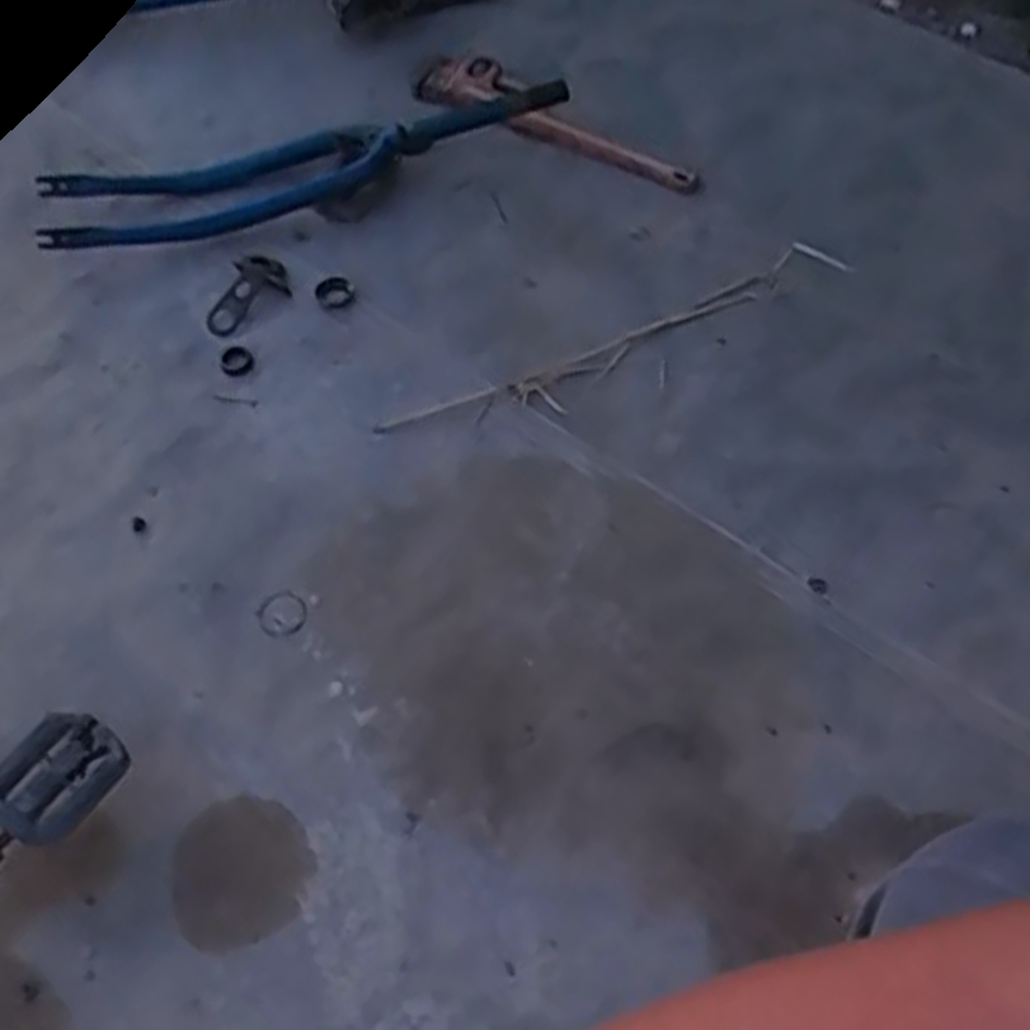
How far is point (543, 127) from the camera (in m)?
1.253
